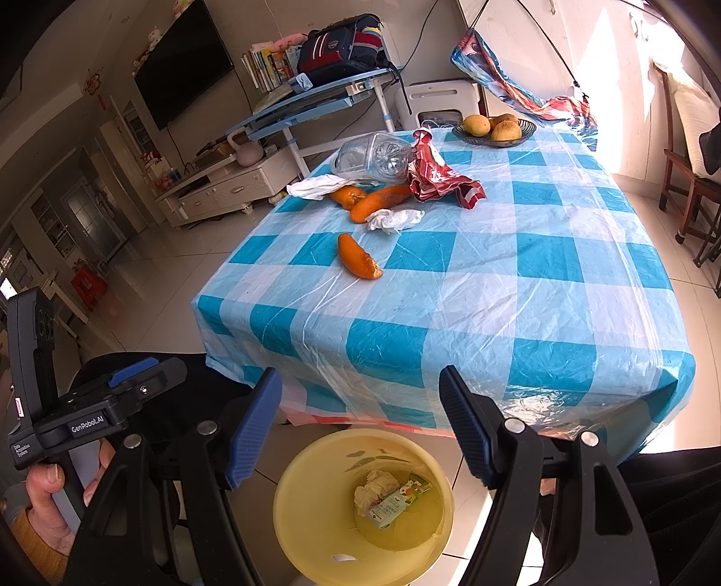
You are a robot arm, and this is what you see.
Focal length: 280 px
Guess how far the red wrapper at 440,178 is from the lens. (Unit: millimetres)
268 millimetres

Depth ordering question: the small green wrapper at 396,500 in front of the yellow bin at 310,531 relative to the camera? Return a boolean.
false

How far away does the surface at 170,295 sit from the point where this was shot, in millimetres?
1369 millimetres

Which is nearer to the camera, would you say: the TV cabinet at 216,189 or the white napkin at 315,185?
the white napkin

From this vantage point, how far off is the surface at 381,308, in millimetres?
199 millimetres

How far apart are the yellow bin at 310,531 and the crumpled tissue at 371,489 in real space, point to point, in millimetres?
151 millimetres

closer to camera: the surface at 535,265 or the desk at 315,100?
the surface at 535,265

